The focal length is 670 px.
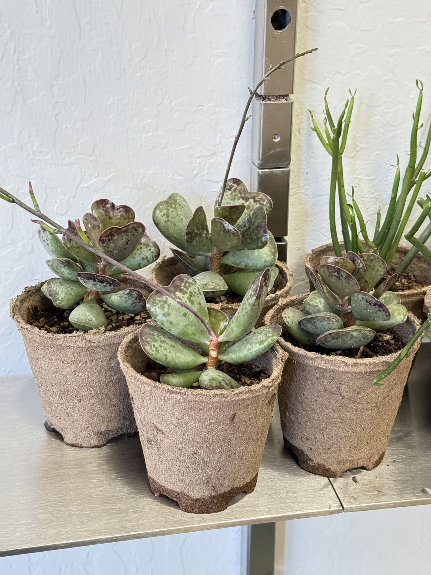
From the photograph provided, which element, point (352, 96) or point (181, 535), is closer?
point (352, 96)

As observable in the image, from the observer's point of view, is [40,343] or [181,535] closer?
[40,343]

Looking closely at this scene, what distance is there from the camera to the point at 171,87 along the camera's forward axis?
1.81 feet

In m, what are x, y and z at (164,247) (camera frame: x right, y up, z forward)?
(-0.05, 0.04, 0.61)

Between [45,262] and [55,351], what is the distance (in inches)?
4.1

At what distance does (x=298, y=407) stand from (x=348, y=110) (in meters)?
0.27

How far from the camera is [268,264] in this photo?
509mm

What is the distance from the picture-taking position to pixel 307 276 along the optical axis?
2.07ft

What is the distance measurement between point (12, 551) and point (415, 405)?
1.15ft

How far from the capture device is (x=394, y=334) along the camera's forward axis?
514mm

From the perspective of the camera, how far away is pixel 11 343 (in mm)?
622

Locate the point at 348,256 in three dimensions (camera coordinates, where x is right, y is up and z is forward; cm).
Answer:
(10, 2, 49)

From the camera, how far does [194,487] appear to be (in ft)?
1.52

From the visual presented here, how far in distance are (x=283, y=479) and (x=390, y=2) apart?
1.33ft

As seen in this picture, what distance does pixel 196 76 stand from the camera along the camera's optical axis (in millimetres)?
553

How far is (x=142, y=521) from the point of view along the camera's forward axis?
1.55ft

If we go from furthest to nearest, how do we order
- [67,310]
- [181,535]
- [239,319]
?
1. [181,535]
2. [67,310]
3. [239,319]

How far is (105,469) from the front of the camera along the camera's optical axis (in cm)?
52

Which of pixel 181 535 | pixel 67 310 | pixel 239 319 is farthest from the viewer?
pixel 181 535

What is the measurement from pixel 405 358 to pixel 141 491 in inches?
8.5

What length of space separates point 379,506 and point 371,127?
12.8 inches

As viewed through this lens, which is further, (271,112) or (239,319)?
(271,112)

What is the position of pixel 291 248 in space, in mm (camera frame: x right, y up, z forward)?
(73, 38, 640)
